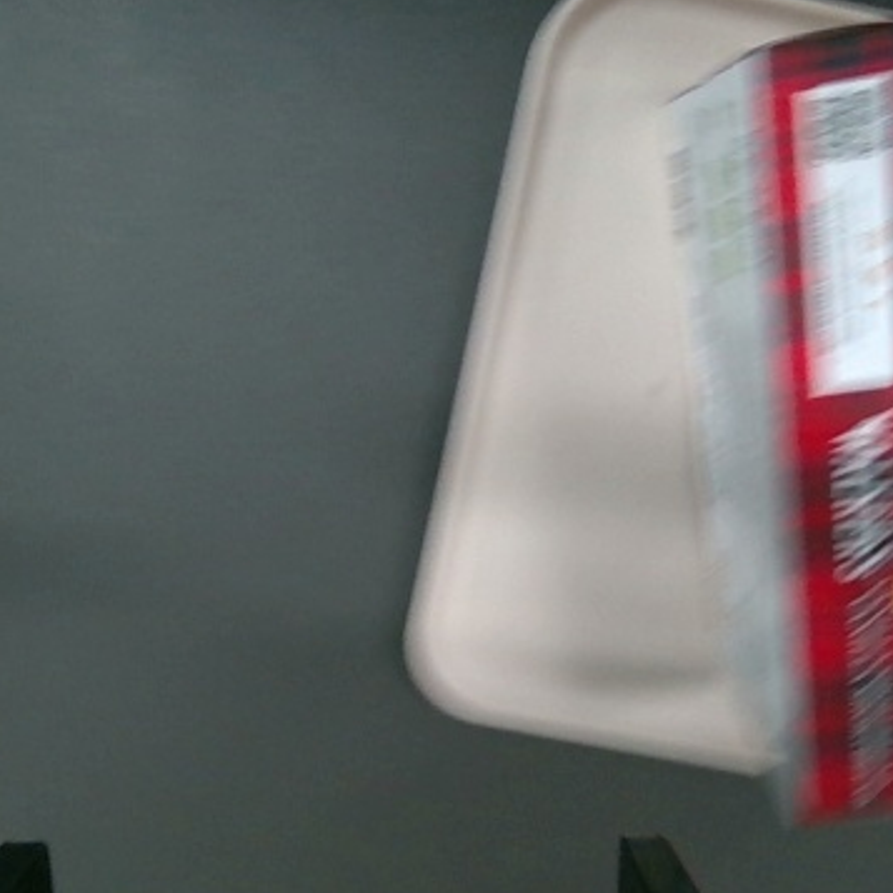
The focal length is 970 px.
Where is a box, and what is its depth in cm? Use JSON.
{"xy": [801, 146], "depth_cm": 21.2}
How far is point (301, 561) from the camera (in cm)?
37.3
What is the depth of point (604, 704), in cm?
37.9
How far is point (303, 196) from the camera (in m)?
0.337
